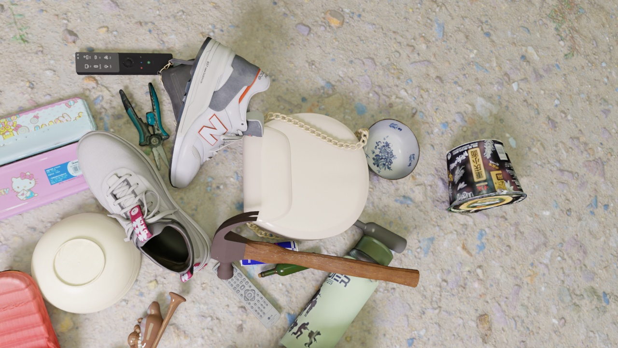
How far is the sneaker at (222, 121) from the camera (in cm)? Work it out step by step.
Opposite edges: (211, 38), (175, 187)
Real size across the line of sight: about 23.4 cm
Size in pixels = sqrt((211 - 175)^2 + (187 - 38)^2) = 153 px
Focal length: about 440 px
Distance = focal length * real size / size in pixels = 440 * 23.4 / 153 = 67.3 cm
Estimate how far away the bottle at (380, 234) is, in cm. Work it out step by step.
Opposite edges: (355, 222), (405, 248)
Real size across the line of sight: about 10.1 cm
Size in pixels = sqrt((405 - 355)^2 + (248 - 222)^2) = 56 px
Distance = focal length * real size / size in pixels = 440 * 10.1 / 56 = 79.4 cm
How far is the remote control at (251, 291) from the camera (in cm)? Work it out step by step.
Opposite edges: (232, 265), (279, 316)
Real size across the line of sight: about 11.5 cm
Size in pixels = sqrt((279 - 232)^2 + (316 - 265)^2) = 69 px
Distance = focal length * real size / size in pixels = 440 * 11.5 / 69 = 73.3 cm
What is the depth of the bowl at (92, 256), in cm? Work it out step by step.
Opposite edges: (31, 263), (141, 263)
Real size across the line of sight: about 15.8 cm
Size in pixels = 141 - 31 = 110 px
Distance = focal length * real size / size in pixels = 440 * 15.8 / 110 = 63.2 cm
